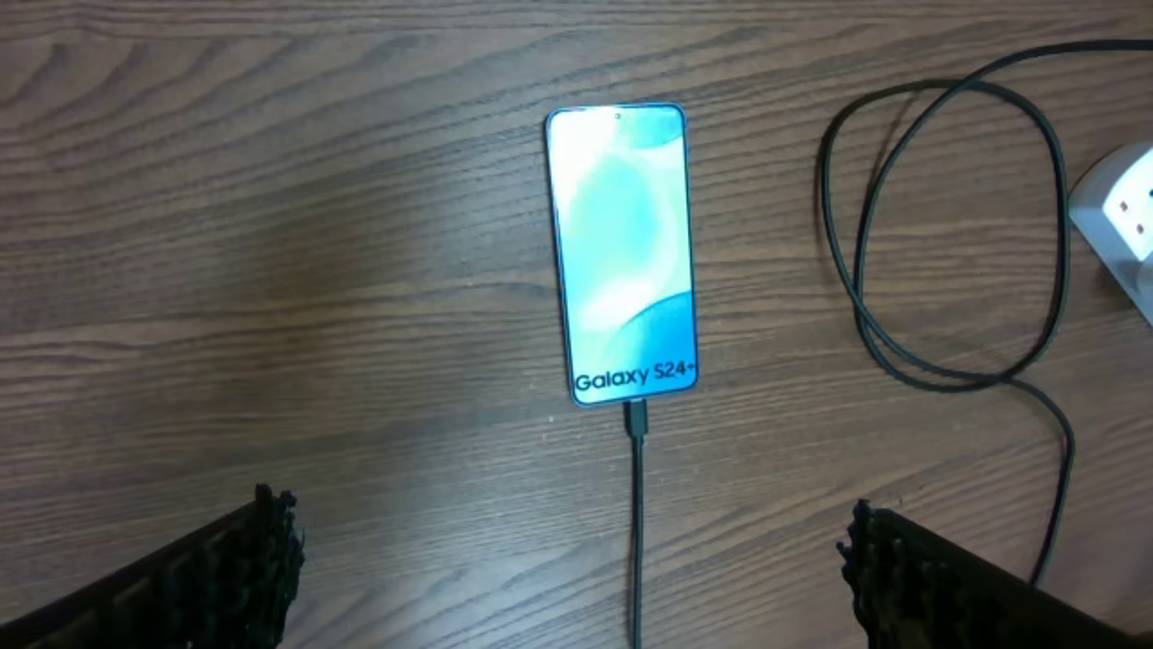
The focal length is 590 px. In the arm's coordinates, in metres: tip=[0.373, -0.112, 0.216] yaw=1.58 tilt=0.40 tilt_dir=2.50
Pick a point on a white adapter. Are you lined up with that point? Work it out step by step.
White adapter: pixel (1110, 201)
Going straight down, the gripper lands at: (471, 330)
Error right in the picture ≈ 0.396 m
Error up in the picture ≈ 0.075 m
Picture right, in the arm's axes = (cos(yaw), sin(yaw)) = (cos(1.58), sin(1.58)) = (-0.009, 1.000)
Picture up, in the arm's axes = (-sin(yaw), cos(yaw)) = (-1.000, -0.009)
Move = error right * picture right + error up * picture up = 0.396 * (-0.009, 1.000) + 0.075 * (-1.000, -0.009) = (-0.079, 0.395) m
Goal = tip + move = (0.373, -0.112) + (-0.079, 0.395) = (0.294, 0.283) m
Length of the move = sqrt((-0.079)^2 + 0.395^2) = 0.403 m
Lined up (within 0.02 m)? 0.403 >= 0.02, so no
